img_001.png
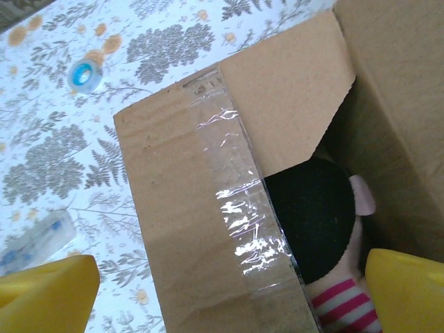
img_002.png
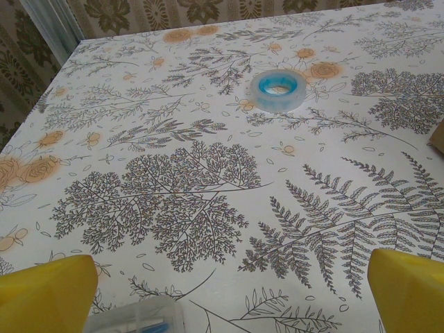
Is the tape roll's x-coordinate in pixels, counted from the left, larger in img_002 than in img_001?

yes

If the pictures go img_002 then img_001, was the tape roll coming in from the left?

no

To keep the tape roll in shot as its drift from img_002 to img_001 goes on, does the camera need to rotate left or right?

left

